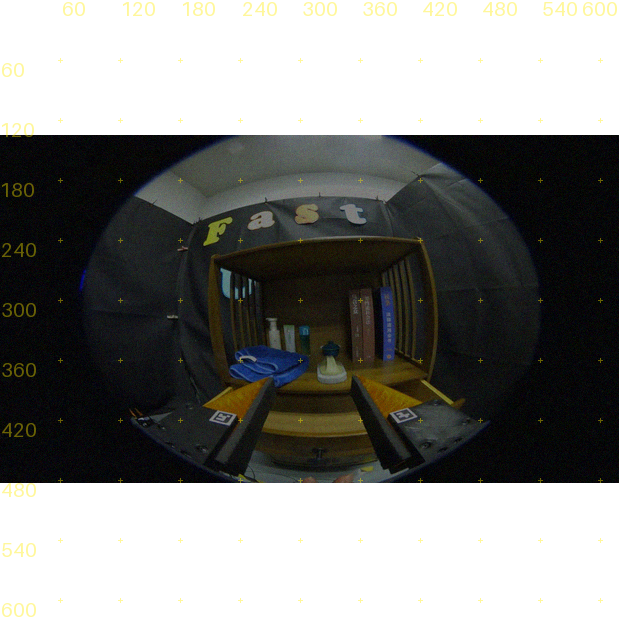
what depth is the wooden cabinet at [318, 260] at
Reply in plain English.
From where the picture was taken, the wooden cabinet at [318, 260] is about 0.452m away.
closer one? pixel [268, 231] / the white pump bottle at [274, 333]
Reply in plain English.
In the depth comparison of pixel [268, 231] and the white pump bottle at [274, 333], the closer one is the white pump bottle at [274, 333].
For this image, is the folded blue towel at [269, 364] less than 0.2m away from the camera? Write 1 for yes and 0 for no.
0
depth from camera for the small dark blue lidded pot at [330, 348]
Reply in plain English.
The estimated depth of the small dark blue lidded pot at [330, 348] from the camera is 0.534m.
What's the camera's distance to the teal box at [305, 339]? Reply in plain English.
The teal box at [305, 339] sits 0.567m from the camera.
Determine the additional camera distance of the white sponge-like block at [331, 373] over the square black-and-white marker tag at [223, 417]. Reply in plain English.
From the camera, the white sponge-like block at [331, 373] is more distant than the square black-and-white marker tag at [223, 417] by 0.301m.
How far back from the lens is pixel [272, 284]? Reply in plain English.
The photo places pixel [272, 284] at a depth of 0.680m.
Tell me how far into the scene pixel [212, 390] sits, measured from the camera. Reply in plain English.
From the lens, pixel [212, 390] is about 1.042m away.
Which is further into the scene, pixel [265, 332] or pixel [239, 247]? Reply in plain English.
Measured from the camera, the farther of pixel [265, 332] and pixel [239, 247] is pixel [239, 247].
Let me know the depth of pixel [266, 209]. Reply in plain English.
The camera sees pixel [266, 209] at a depth of 1.044m.
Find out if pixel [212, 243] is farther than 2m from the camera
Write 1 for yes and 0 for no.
0
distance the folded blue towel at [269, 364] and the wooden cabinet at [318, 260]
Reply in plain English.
distance from the folded blue towel at [269, 364] to the wooden cabinet at [318, 260] is roughly 0.366m
